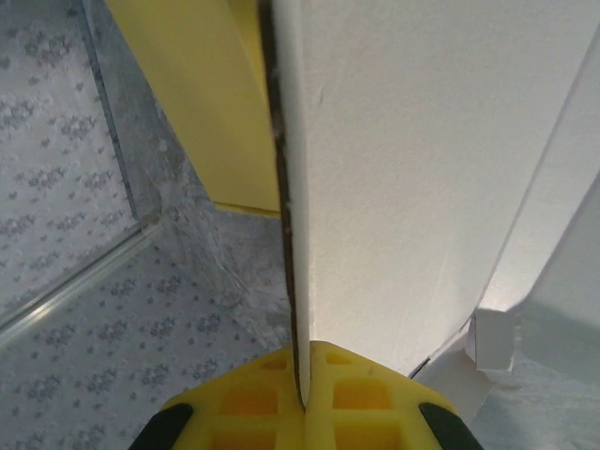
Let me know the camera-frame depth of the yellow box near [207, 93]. about 262 mm
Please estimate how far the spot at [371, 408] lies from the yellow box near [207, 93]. about 245 mm
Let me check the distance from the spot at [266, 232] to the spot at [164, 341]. about 415 mm
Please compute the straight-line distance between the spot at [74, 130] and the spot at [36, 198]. about 117 mm
